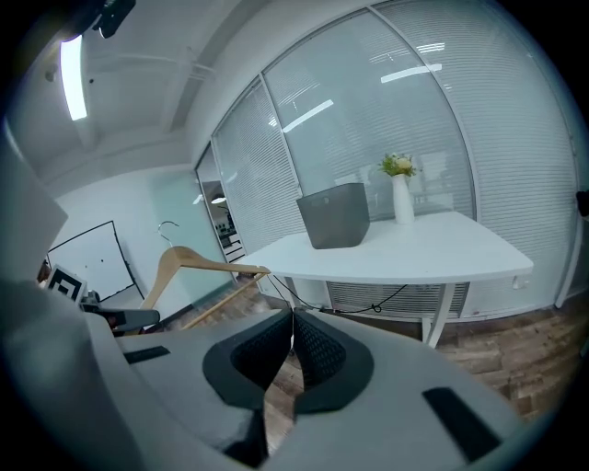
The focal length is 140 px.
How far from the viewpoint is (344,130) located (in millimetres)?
721

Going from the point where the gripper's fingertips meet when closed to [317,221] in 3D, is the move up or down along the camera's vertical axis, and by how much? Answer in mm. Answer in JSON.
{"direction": "up", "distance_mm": 119}

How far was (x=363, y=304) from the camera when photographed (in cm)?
101.1

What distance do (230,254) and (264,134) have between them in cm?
216.2

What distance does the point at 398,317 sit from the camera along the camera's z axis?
838mm

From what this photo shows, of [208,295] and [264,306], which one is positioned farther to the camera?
[208,295]

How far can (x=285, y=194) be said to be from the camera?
1139mm

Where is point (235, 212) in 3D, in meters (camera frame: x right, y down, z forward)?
(-0.749, -0.310, 1.690)

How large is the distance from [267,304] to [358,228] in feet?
5.109

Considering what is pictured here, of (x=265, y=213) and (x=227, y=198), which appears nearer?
(x=265, y=213)

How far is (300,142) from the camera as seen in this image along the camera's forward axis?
2.995ft

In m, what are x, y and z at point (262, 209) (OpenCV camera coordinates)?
(-0.311, -0.280, 1.363)

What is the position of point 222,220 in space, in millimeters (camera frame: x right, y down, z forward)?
(-1358, -320, 2468)

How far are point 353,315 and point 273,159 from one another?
4.996ft

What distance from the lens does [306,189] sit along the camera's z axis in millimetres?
1016

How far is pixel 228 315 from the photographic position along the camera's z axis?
5.135 feet

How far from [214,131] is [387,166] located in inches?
81.14

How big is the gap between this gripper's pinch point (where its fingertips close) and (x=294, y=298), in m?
0.959

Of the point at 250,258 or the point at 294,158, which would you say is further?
the point at 294,158

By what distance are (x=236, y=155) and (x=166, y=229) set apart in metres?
1.670

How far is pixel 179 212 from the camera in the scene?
1953mm

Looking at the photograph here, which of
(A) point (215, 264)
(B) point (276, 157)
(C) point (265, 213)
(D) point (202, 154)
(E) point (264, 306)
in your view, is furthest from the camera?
(D) point (202, 154)

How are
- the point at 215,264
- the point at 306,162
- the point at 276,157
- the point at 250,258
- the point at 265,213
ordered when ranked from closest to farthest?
the point at 215,264
the point at 250,258
the point at 306,162
the point at 276,157
the point at 265,213

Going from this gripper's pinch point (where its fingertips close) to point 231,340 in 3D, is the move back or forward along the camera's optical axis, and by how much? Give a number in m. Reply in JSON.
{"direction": "back", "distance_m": 0.048}

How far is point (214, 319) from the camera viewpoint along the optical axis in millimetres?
1534

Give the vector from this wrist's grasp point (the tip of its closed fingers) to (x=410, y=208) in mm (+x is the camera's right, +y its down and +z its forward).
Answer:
(567, -191, 437)

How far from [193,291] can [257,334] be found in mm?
2663
